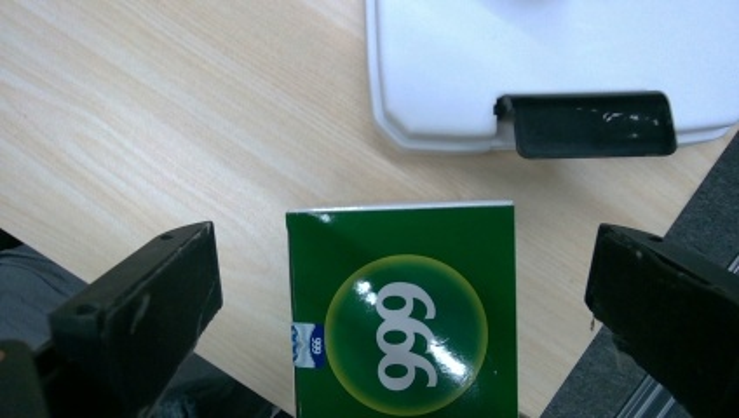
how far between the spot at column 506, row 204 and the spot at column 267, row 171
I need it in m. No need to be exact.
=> 0.13 meters
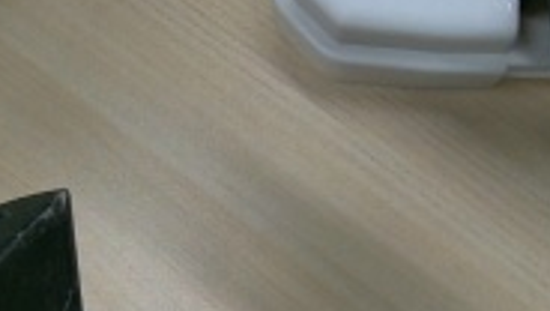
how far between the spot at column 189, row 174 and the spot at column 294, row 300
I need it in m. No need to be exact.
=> 0.04 meters
